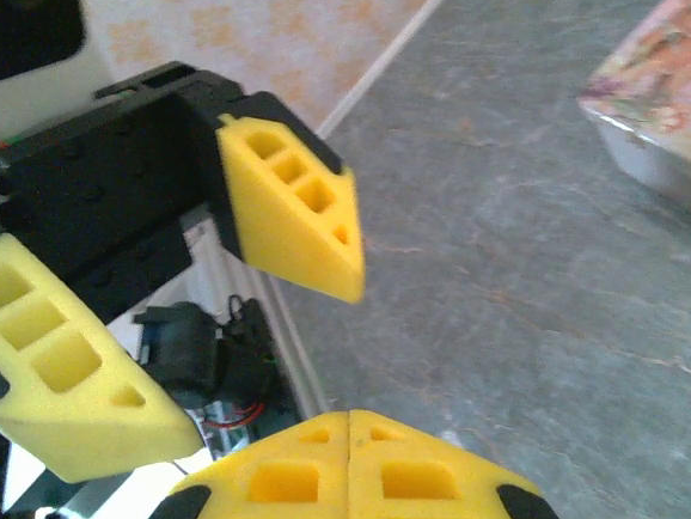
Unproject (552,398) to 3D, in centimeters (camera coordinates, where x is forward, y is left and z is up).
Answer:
(31.7, -14.2, -9.6)

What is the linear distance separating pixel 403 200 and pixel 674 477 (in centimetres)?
31.0

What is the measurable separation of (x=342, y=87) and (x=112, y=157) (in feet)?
1.922

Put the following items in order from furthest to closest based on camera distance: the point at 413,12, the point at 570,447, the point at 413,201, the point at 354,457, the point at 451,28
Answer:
the point at 413,12
the point at 451,28
the point at 413,201
the point at 570,447
the point at 354,457

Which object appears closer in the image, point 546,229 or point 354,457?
point 354,457

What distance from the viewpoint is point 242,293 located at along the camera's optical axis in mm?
606

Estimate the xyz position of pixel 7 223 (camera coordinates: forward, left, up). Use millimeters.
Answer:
(123, 89, 10)

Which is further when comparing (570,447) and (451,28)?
(451,28)

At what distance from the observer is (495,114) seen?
0.435 m

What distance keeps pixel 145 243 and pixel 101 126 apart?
40 millimetres

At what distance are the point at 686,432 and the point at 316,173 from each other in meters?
0.272

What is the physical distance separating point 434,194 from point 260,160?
338 mm

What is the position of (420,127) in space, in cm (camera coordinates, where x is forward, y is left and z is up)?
(49.5, -8.0, 14.0)

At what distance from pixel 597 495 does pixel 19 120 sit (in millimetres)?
341

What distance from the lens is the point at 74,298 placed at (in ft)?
0.336

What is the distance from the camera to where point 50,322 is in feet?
0.332

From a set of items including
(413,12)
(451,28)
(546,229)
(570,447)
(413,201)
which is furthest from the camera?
(413,12)

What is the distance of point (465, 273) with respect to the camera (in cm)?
39.8

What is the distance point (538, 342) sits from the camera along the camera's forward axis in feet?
1.106

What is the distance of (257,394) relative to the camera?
0.484 meters

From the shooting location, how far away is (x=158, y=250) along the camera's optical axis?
16.0 centimetres

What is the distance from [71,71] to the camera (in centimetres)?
13.1
